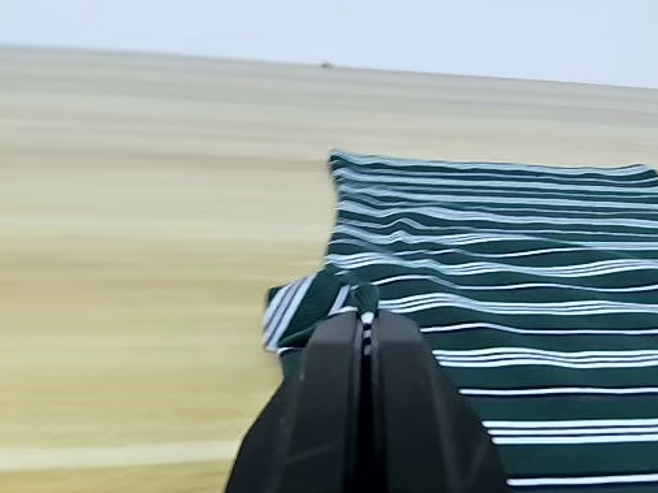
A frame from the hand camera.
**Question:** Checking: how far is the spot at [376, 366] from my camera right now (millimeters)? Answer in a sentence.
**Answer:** The estimated depth of the spot at [376, 366] from the camera is 69 millimeters.

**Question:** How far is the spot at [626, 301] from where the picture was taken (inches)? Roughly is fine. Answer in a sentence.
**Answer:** The spot at [626, 301] sits 8 inches from the camera.

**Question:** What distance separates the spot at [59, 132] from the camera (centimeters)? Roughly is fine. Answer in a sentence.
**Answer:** Along the camera's viewing axis, the spot at [59, 132] is 35 centimeters out.

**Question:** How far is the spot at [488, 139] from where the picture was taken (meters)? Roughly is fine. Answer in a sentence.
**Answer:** The z-distance from the camera to the spot at [488, 139] is 0.44 meters.

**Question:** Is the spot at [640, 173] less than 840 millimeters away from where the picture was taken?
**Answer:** Yes.

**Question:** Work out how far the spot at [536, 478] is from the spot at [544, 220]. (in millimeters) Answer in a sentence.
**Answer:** From the spot at [536, 478] to the spot at [544, 220] it is 202 millimeters.

